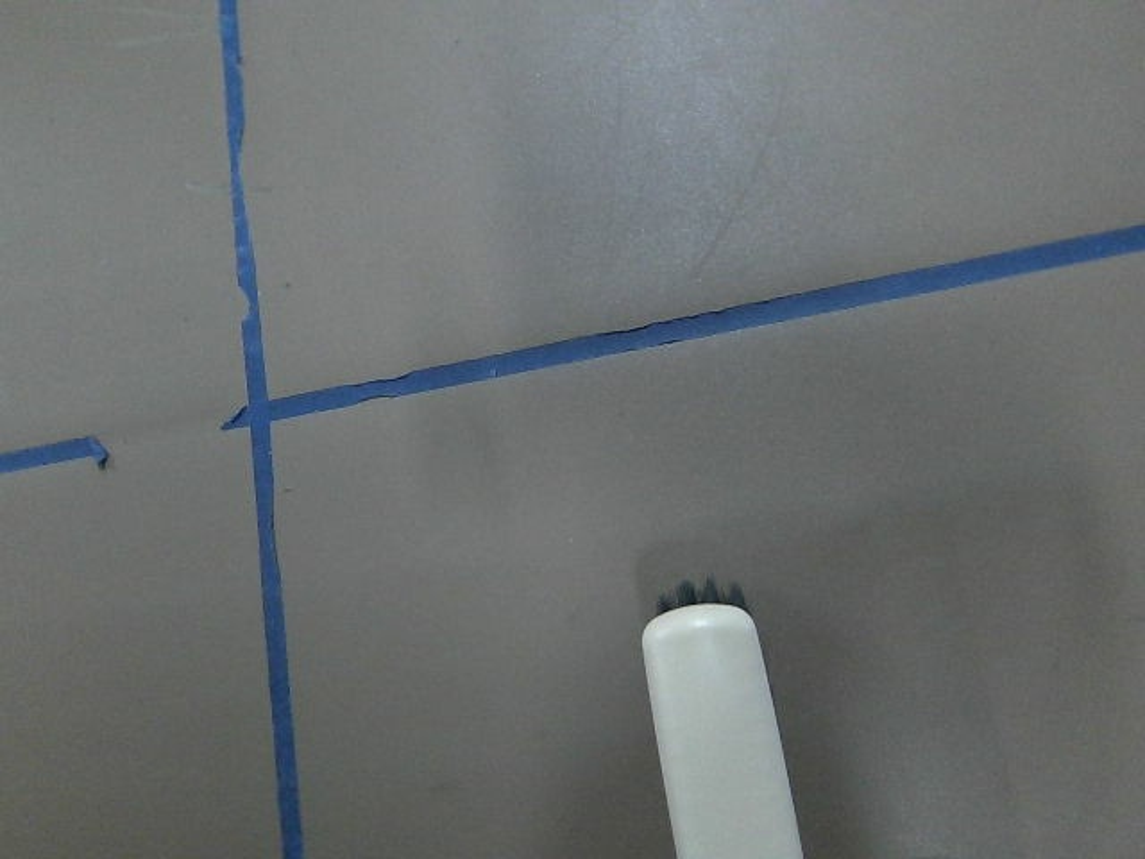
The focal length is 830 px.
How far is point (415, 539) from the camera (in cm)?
36.0
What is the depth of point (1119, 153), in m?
0.319
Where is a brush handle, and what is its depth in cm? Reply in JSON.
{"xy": [712, 714], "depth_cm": 27.3}
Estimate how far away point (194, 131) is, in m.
0.408
